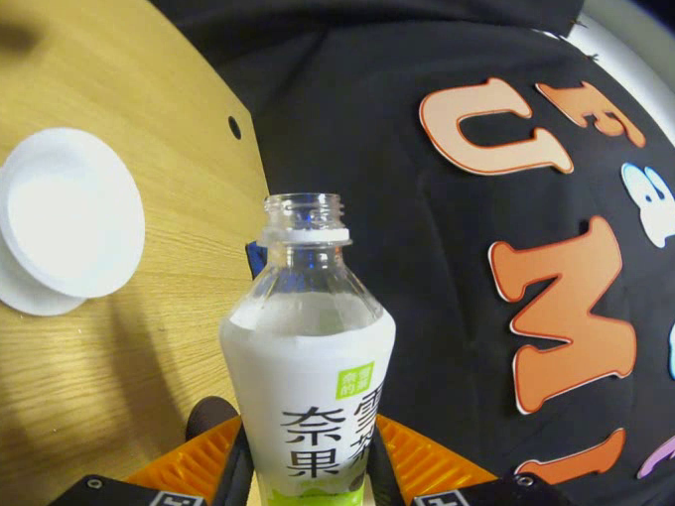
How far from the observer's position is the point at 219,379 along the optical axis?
269 mm

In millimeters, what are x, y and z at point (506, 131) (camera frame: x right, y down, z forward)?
(344, -282, 529)

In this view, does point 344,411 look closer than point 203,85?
Yes

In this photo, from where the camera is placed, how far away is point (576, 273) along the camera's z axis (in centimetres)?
43.8

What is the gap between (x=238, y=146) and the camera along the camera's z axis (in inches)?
22.00

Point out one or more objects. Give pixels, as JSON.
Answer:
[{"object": "uncapped water bottle", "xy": [309, 379]}]

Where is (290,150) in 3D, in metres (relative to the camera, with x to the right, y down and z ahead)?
(-0.088, -0.232, 0.590)

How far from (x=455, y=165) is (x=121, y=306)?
55.0cm

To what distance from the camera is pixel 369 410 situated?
0.299ft

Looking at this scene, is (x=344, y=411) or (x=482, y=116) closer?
(x=344, y=411)

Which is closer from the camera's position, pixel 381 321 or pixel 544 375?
pixel 381 321

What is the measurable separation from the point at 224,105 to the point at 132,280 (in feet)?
1.715

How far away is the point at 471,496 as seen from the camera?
0.056 m

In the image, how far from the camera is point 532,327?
1.422ft

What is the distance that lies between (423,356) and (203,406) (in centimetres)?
35.8

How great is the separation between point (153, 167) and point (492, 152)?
552 mm

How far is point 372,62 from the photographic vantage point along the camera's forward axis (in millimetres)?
601

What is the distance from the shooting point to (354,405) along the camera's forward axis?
0.084 metres
